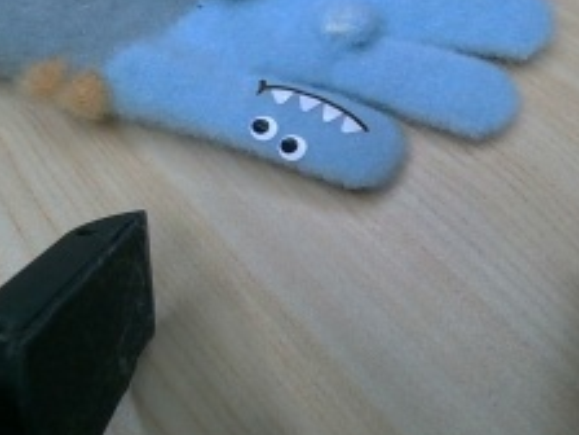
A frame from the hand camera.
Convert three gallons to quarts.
Three gallons is twelve quarts.

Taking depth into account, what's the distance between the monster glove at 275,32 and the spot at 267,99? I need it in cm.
1.9

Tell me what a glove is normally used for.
A glove is normally worn to keep a hand warm or protected.

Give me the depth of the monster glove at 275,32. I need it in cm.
12.3

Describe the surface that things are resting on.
Things are resting on a light surface with a wood-grain pattern.

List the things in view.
A fuzzy blue glove with a toothy face and orange pom-poms is in view, along with a dark gripper finger at the edge.

